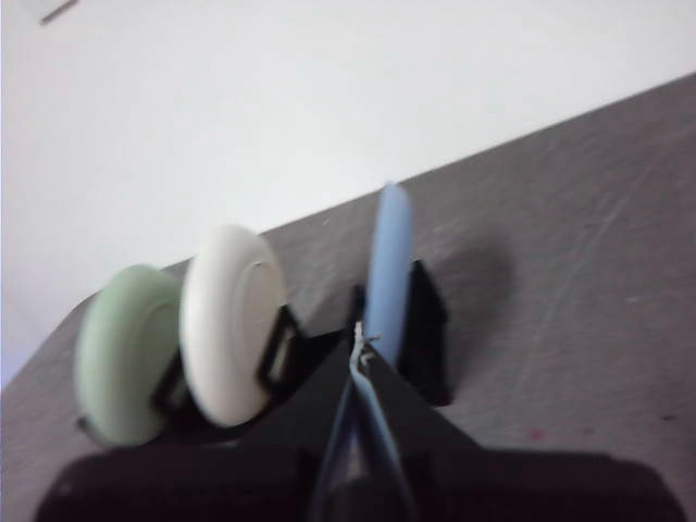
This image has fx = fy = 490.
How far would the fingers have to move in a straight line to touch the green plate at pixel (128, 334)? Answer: 42 cm
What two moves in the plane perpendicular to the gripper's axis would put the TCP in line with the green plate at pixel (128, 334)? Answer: left: 22 cm, then down: 17 cm
